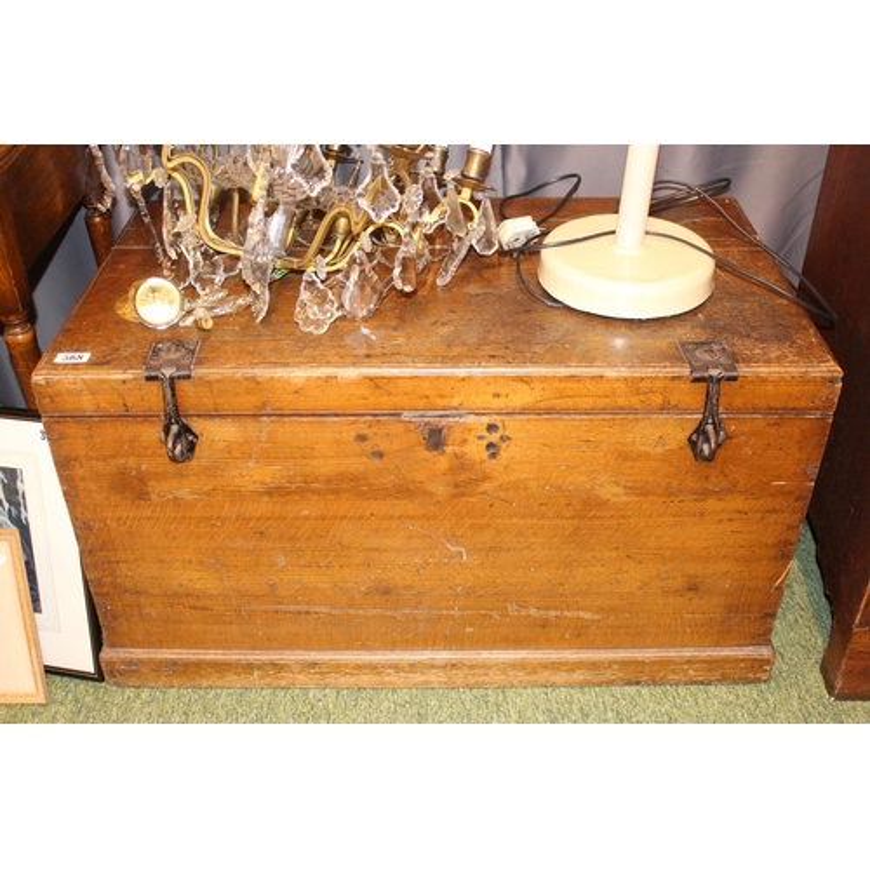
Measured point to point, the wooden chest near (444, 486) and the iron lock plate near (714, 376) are 0.35 meters apart.
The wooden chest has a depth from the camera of 1.81 meters.
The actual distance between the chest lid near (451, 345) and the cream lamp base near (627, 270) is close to 0.24 meters.
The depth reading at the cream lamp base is 1.81 meters.
